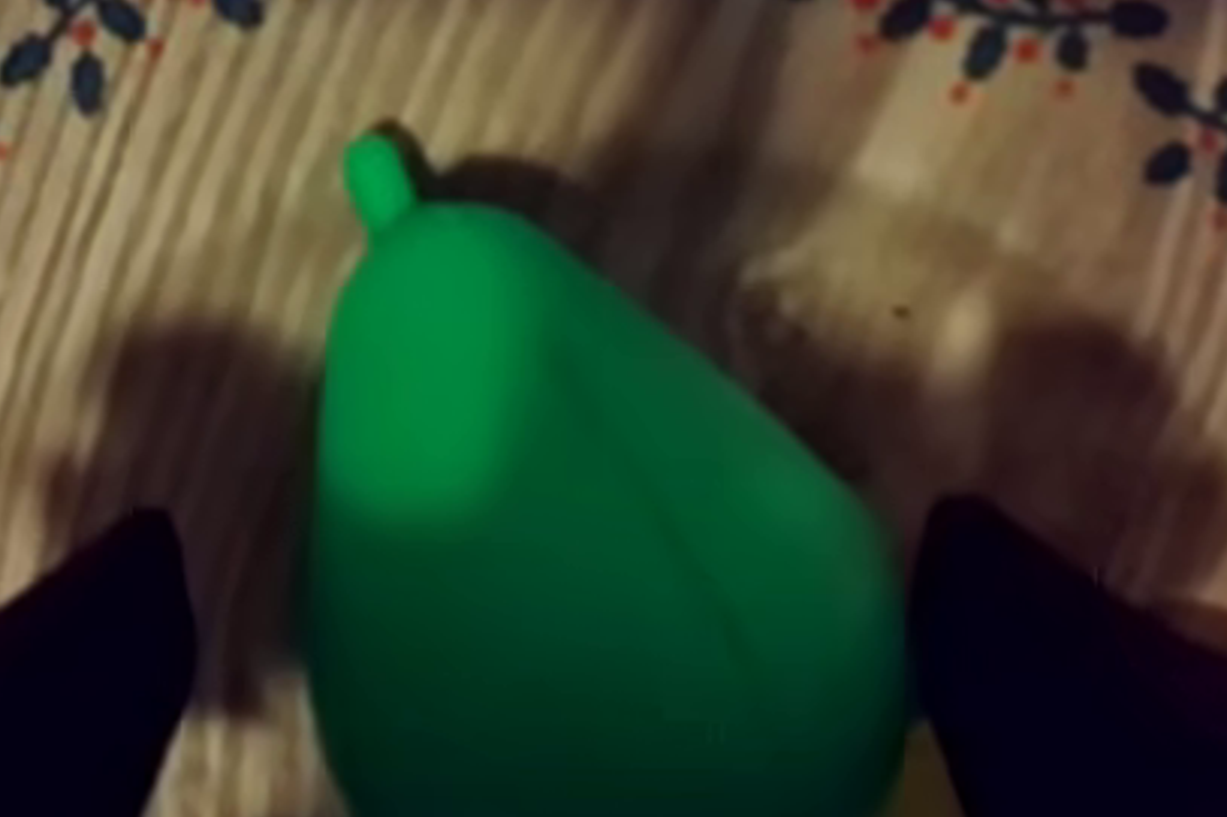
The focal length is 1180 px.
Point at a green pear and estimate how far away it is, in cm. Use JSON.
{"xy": [580, 541], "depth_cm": 9.6}
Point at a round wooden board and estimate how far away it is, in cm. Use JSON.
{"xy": [7, 161], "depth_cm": 13.9}
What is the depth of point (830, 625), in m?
0.10
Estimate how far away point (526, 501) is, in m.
0.10
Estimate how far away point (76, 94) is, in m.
0.14
